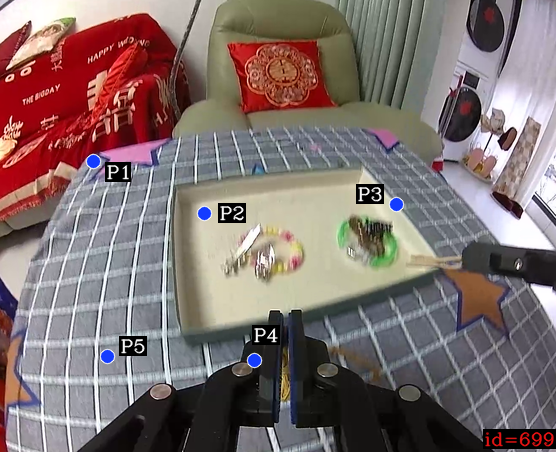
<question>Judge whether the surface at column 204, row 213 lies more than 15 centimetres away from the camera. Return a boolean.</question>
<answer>True</answer>
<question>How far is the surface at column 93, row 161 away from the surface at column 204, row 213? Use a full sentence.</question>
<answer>The surface at column 204, row 213 lies at a distance from the surface at column 93, row 161 of about 28.1 centimetres.</answer>
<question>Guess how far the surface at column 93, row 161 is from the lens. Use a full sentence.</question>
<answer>Measured from the camera, the surface at column 93, row 161 is 36.4 centimetres away.</answer>
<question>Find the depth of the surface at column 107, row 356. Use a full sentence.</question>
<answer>The surface at column 107, row 356 has a depth from the camera of 13.9 centimetres.</answer>
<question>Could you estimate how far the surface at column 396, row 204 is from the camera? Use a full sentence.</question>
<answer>From the viewpoint of this photo, the surface at column 396, row 204 is 28.4 centimetres away.</answer>
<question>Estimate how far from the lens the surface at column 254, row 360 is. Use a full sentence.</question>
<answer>From where the picture was taken, the surface at column 254, row 360 is about 8.0 centimetres away.</answer>
